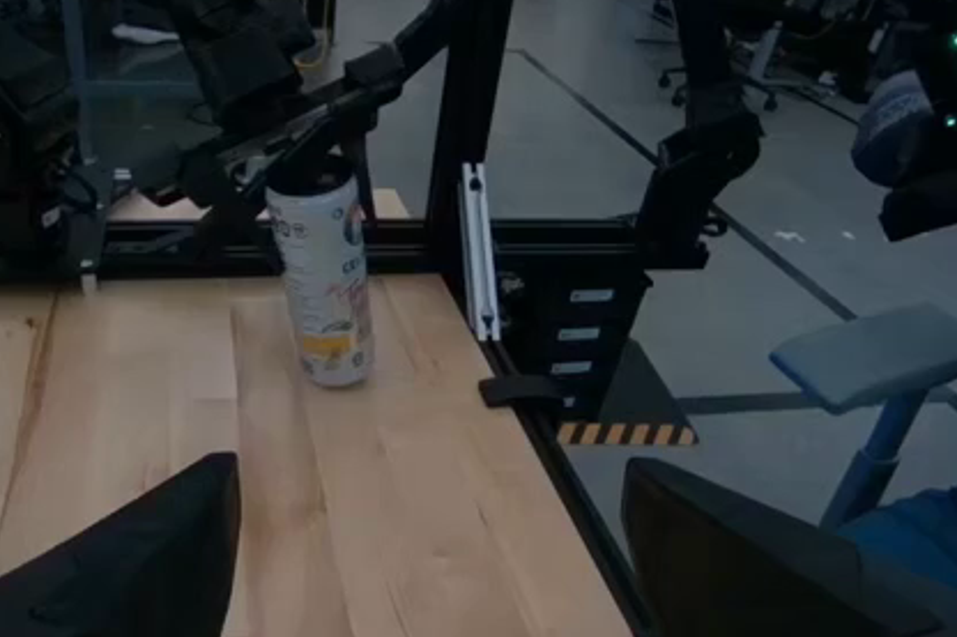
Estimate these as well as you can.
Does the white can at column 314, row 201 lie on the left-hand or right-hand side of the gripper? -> left
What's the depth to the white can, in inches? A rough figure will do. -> 18
